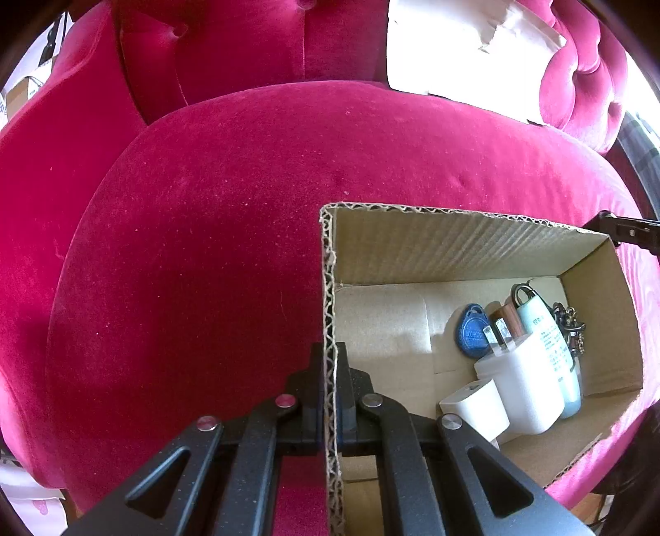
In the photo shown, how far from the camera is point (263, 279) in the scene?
5.77 inches

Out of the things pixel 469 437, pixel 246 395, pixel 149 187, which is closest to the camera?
pixel 469 437

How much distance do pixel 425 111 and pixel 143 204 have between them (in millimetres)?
308

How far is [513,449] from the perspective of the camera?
0.096 metres

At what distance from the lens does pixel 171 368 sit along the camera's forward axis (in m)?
0.125

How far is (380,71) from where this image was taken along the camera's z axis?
10.23 inches

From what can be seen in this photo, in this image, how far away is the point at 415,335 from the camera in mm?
132

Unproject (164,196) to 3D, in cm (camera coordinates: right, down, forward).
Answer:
(-14.0, -7.7, 17.8)

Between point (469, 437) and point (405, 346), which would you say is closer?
point (469, 437)

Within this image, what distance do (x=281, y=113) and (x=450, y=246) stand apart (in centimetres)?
22.4

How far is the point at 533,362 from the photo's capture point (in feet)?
0.288

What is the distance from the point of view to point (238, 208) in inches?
6.62

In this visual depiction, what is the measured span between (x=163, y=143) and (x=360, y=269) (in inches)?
10.68

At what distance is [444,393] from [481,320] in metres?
0.049

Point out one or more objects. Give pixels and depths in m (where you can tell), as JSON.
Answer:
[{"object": "cardboard box", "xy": [454, 243], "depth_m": 0.107}, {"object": "pale blue tube", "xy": [549, 342]}, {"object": "large white charger", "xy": [524, 384], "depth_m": 0.086}, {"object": "blue key fob", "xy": [472, 328], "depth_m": 0.129}, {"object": "small white charger", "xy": [474, 406], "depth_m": 0.095}]

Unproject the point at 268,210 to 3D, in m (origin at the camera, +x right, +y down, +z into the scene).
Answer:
(-0.040, -0.051, 0.167)

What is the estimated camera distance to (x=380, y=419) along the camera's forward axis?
0.227 ft

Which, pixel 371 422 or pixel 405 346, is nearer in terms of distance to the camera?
pixel 371 422
